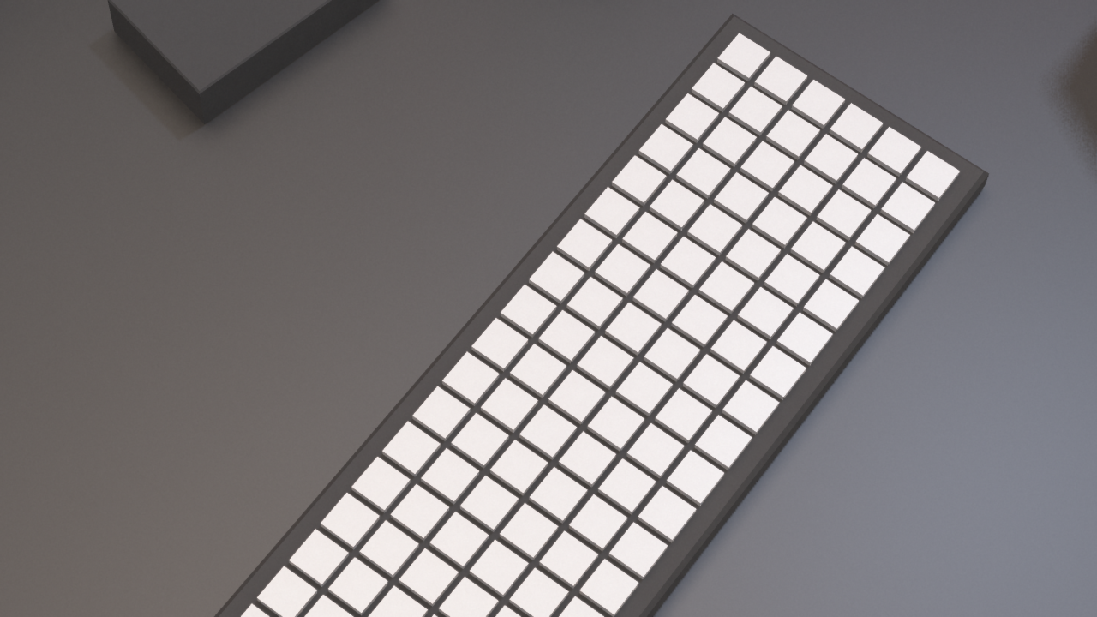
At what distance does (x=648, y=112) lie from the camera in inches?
42.33

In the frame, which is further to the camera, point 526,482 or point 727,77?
point 727,77

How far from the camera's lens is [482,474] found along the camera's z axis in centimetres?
99.6

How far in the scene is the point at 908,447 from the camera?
102.2 cm

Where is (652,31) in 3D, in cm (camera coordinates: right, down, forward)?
(4.5, -12.0, 110.9)

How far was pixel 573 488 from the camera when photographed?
3.250 feet

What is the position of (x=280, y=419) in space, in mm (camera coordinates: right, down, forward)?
(-106, 44, 1019)

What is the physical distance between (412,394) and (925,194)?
0.229 meters

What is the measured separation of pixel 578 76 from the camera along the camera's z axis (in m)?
1.097

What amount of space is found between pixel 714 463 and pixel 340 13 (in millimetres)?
259

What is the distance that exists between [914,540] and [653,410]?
0.373 feet

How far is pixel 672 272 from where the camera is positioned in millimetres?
1036

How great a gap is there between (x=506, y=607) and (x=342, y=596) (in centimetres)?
6.2

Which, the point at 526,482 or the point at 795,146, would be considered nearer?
the point at 526,482

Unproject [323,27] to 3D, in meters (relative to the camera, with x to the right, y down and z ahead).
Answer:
(-0.096, -0.119, 1.093)

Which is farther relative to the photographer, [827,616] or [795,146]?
[795,146]

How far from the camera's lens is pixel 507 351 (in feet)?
3.336

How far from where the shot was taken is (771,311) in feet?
3.375

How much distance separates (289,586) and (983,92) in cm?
37.0

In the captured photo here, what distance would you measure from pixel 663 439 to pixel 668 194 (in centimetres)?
11.0

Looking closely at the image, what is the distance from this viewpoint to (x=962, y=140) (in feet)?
3.570
